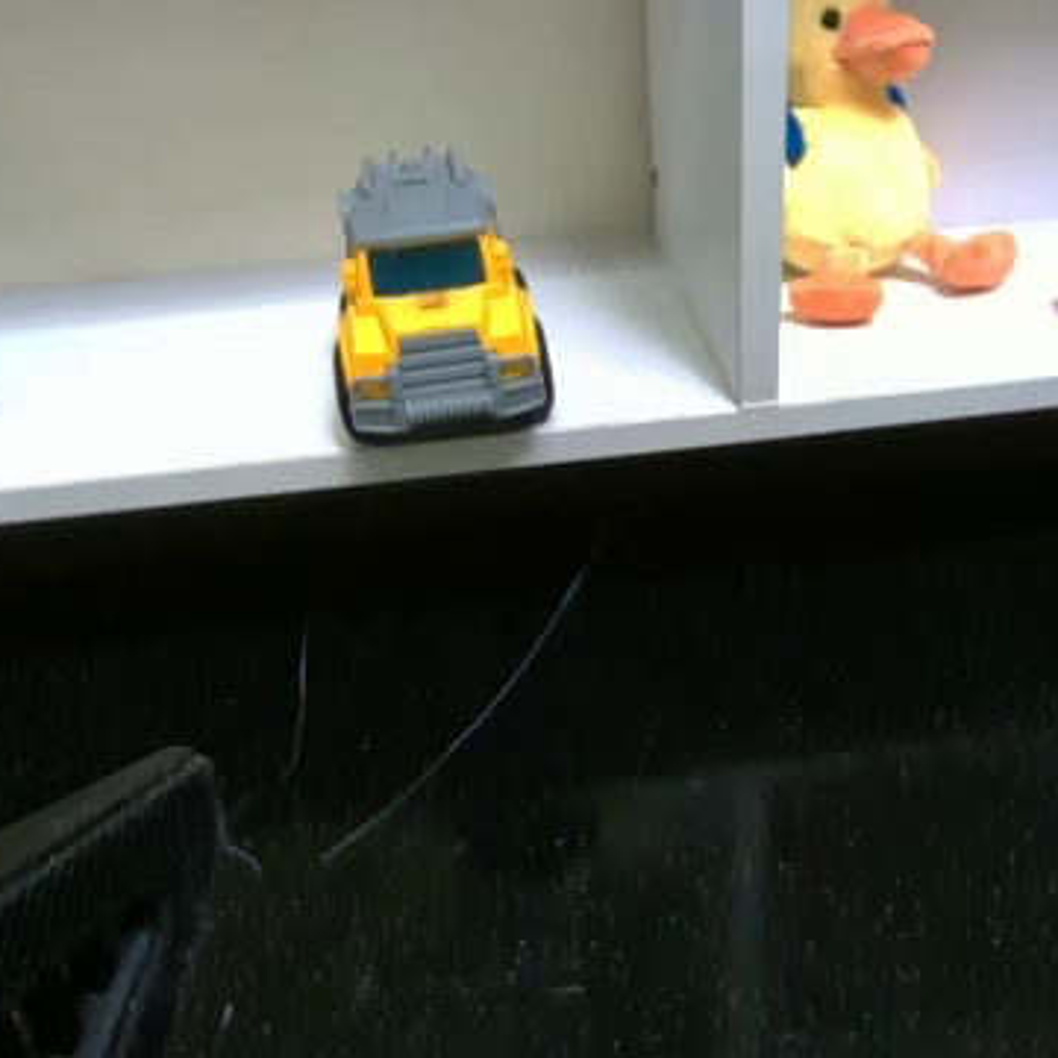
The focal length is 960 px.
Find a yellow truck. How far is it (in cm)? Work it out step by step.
Location: (439, 304)
Edge pixels: (338, 305), (524, 282)
Size in the image = sqrt((524 - 338)^2 + (305 - 282)^2) = 187 px
True size: about 5.5 cm
Distance from the camera = focal length * true size / size in the image = 960 * 5.5 / 187 = 28.2 cm
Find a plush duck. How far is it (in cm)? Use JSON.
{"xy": [859, 145], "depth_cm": 34.5}
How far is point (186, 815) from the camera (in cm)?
9.3
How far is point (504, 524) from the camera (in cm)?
43.5
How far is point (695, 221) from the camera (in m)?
0.340
